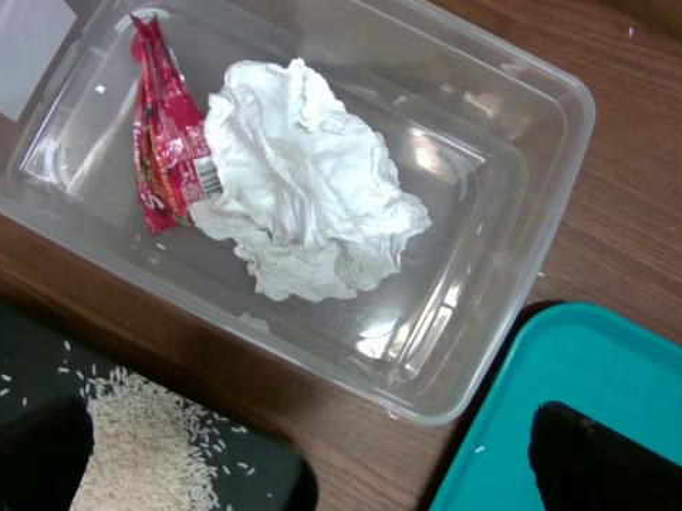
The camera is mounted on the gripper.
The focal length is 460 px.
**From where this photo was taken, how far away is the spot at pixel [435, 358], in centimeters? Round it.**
32 centimeters

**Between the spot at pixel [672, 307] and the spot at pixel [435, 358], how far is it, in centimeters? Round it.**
18 centimeters

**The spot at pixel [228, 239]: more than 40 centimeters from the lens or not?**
No

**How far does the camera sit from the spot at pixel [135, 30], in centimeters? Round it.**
32 centimeters

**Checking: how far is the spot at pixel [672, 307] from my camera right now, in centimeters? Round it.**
34 centimeters

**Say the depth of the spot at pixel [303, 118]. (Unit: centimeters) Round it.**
30 centimeters

